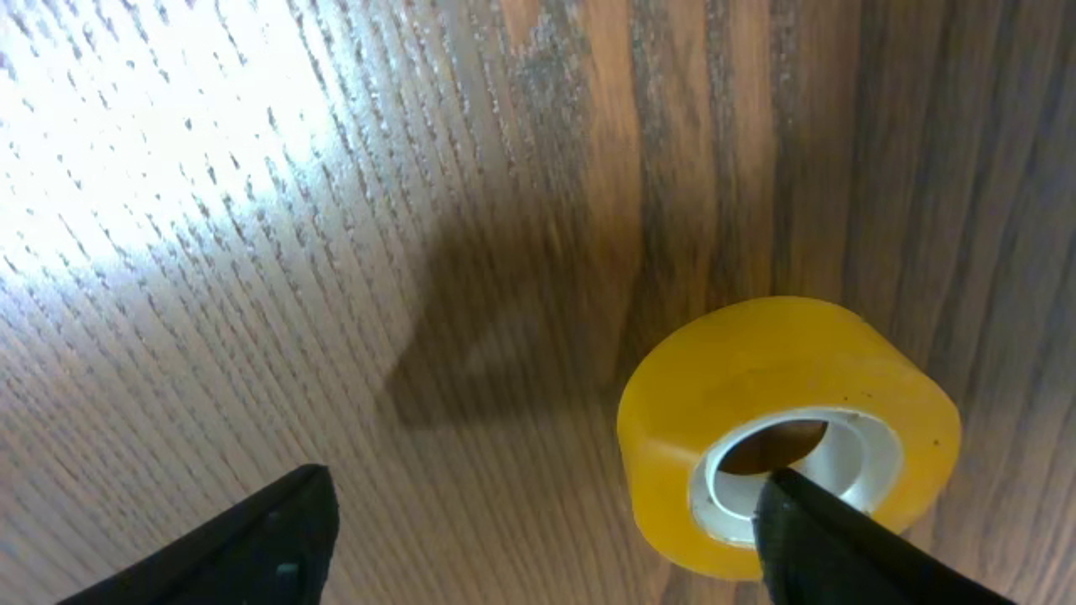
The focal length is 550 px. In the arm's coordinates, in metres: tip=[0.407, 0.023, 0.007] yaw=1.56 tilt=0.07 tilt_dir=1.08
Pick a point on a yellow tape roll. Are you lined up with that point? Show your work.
Yellow tape roll: at (779, 360)
Spot straight below the gripper: (532, 431)
Offset right in the picture ≈ 0.039 m
Offset up in the picture ≈ 0.027 m
Picture right, in the arm's axes = (cos(yaw), sin(yaw)) = (cos(1.56), sin(1.56)) = (0.011, 1.000)
Picture up, in the arm's axes = (-sin(yaw), cos(yaw)) = (-1.000, 0.011)
Move = offset right × picture right + offset up × picture up = 0.039 × (0.011, 1.000) + 0.027 × (-1.000, 0.011) = (-0.027, 0.039) m
New position = tip + move = (0.407, 0.023) + (-0.027, 0.039) = (0.380, 0.062) m
Length of the move = √((-0.027)² + 0.039²) = 0.047 m
Lined up (within 0.02 m)? 0.047 ≥ 0.02, so no
